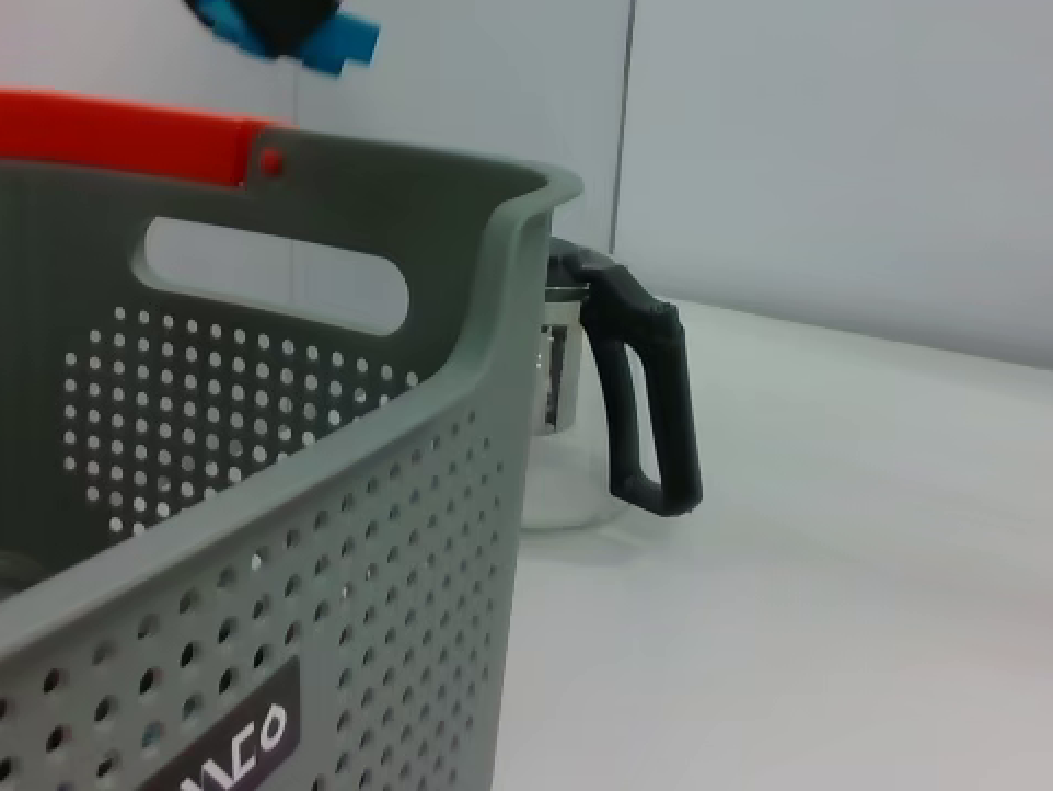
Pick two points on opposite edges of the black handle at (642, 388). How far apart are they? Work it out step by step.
Actual size ≈ 11.1 cm
Edge pixels: (611, 260), (673, 515)
Size in the image = √((673 − 611)² + (515 − 260)²) = 262 px
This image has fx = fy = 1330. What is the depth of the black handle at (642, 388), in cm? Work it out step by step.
Depth = focal length × actual size ÷ size in the image = 1330 × 11.1 ÷ 262 = 56.3 cm
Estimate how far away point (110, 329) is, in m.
0.475
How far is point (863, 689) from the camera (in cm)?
48.3
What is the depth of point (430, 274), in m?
0.412
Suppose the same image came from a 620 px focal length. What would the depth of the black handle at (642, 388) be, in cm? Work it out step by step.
Depth = focal length × actual size ÷ size in the image = 620 × 11.1 ÷ 262 = 26.3 cm
